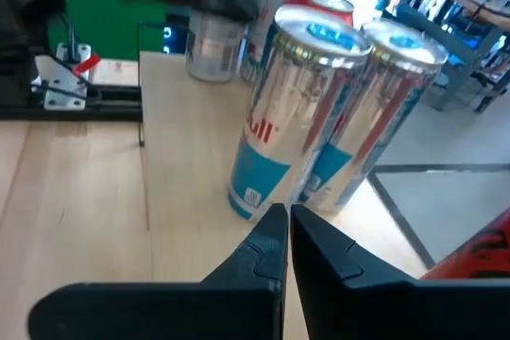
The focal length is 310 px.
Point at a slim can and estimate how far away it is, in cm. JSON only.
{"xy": [318, 50], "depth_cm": 14.1}
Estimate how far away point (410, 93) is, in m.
0.178
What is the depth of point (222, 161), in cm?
26.3
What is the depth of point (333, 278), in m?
0.061
